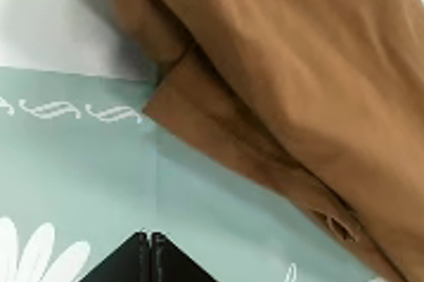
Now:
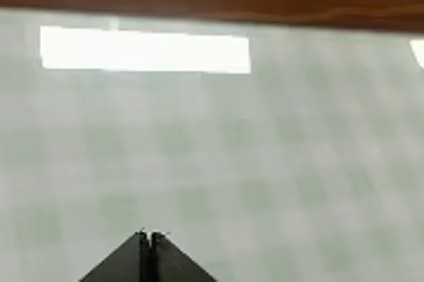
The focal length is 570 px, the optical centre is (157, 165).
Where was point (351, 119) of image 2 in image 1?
out of view
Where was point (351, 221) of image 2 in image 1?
out of view
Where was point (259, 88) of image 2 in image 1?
out of view
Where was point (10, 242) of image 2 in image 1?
out of view
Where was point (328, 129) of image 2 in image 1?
out of view
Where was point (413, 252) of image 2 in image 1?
out of view
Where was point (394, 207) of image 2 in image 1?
out of view
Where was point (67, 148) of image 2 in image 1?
out of view
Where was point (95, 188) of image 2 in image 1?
out of view
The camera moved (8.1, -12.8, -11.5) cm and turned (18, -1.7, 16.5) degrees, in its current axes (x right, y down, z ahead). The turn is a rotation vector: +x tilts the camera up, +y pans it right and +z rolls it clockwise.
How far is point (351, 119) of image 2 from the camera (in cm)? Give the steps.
Match in image 1: out of view, so can't triangulate
Depth: about 69.2 cm
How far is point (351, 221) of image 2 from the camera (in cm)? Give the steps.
Match in image 1: out of view, so can't triangulate
Depth: about 62.2 cm
